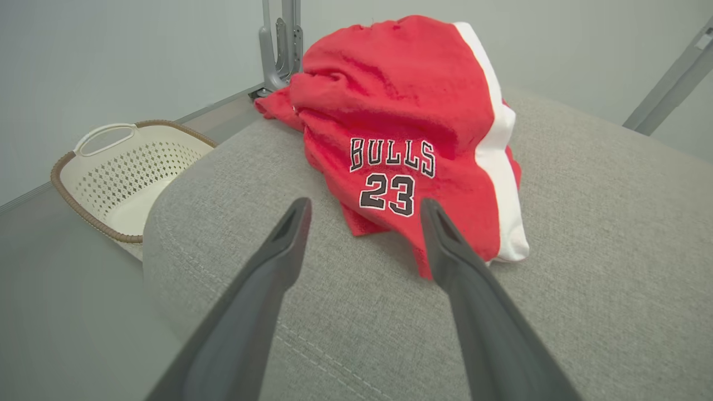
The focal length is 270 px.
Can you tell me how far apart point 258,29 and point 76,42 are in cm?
44.8

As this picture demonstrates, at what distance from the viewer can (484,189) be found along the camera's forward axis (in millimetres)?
179

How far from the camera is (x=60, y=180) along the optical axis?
468 mm

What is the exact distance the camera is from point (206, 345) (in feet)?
0.18

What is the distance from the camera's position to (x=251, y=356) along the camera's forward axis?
0.06 m

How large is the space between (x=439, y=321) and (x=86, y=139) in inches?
27.42

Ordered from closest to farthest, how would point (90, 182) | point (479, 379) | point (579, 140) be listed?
1. point (479, 379)
2. point (579, 140)
3. point (90, 182)

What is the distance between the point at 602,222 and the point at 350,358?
0.23 metres

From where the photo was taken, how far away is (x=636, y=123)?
0.62 metres

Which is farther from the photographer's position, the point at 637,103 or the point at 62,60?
the point at 637,103

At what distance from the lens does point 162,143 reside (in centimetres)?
59.4

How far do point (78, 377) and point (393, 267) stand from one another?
54.2cm

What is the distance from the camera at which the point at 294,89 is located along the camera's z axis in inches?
8.34

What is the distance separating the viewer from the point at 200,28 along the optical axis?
0.64m

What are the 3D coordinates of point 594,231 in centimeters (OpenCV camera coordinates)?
(19.0, 3.2, 21.2)

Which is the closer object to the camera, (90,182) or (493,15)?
(90,182)

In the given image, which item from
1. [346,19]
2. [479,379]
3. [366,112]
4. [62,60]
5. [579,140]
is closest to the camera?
[479,379]

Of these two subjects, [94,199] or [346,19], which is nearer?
[94,199]

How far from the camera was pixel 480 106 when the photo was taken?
0.18 m

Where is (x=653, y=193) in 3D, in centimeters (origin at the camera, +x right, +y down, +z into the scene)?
(29.2, 0.2, 25.4)

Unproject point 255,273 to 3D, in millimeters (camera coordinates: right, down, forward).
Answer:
(-27, 22, 72)

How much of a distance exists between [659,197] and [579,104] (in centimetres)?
52.0

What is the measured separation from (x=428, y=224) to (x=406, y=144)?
3.94 inches
